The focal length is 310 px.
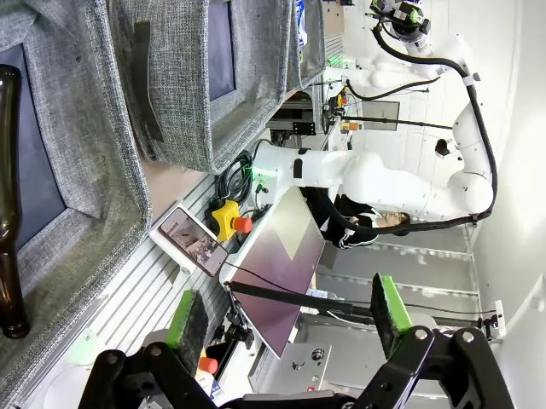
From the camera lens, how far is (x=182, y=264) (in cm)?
57.2

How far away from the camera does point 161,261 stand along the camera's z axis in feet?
1.976

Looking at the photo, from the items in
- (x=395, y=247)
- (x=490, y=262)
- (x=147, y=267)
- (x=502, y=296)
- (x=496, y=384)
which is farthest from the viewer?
(x=395, y=247)

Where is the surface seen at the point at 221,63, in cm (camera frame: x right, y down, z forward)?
(-8.2, -23.3, 44.9)

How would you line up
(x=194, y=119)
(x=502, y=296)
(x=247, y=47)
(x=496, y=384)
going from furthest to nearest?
(x=502, y=296) → (x=247, y=47) → (x=194, y=119) → (x=496, y=384)

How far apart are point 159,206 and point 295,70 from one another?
1.256 feet

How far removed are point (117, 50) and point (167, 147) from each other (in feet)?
0.388

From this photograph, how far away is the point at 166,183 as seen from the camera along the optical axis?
1.292 feet

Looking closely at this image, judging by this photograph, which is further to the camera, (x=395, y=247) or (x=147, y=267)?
(x=395, y=247)

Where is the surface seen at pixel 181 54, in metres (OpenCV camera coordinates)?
(-0.080, -0.136, 0.238)

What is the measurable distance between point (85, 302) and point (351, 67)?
2.495 m

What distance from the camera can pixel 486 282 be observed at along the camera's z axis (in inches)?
115.52

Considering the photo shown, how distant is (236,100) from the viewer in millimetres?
506

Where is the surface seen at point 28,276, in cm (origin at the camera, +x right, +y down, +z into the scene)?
(-20.9, 5.7, 20.0)

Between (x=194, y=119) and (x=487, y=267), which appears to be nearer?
(x=194, y=119)

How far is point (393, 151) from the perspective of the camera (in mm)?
3423

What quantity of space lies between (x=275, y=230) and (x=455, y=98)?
110.92 inches

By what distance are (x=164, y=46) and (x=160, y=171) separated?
179 millimetres

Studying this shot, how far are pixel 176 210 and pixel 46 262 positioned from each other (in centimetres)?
38.7

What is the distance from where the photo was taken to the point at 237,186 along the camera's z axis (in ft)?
2.767

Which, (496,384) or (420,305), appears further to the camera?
(420,305)

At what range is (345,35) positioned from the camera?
284.6cm

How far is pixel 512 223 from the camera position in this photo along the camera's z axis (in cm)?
251.6
